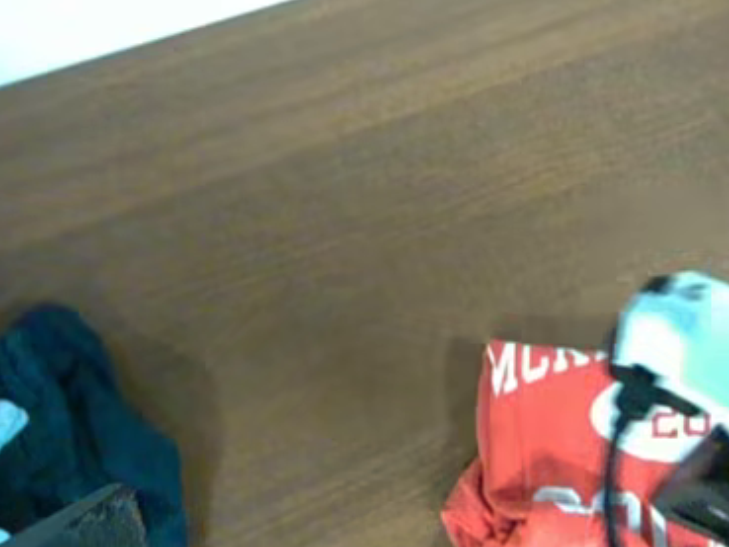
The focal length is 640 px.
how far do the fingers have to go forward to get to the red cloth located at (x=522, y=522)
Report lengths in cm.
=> 21.1 centimeters.
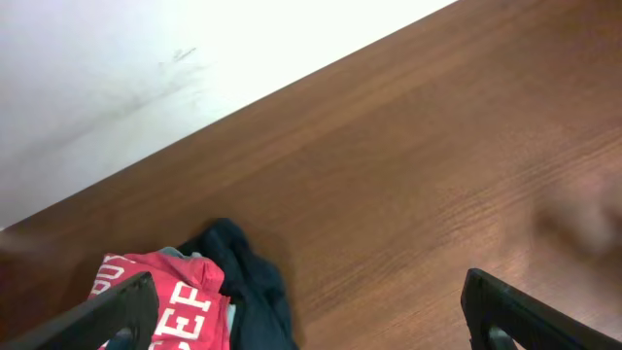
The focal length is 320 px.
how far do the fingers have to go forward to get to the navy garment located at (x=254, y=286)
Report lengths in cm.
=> 27.4 centimeters.
